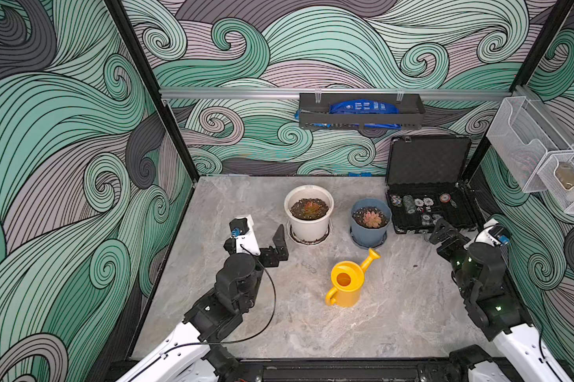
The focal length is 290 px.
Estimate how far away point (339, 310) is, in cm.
86.8
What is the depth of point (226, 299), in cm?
54.1
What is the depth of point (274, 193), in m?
1.172
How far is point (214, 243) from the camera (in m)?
1.022
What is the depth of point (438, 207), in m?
1.110
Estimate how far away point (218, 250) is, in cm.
100.4
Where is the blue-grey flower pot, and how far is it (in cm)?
(371, 238), 96.8 cm
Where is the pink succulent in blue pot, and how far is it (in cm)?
(371, 219), 95.8 cm
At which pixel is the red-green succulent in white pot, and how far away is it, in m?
(306, 209), 0.979 m
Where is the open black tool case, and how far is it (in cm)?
(425, 174), 112.3 cm
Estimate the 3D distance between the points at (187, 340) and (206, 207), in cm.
71.1
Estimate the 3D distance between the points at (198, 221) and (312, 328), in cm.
58.2
